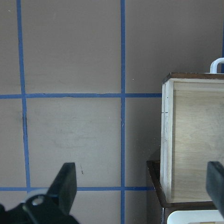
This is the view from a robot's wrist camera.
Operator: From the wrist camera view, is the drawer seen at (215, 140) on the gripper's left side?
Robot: No.
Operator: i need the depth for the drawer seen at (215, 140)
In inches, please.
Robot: The depth is 16.6 inches.
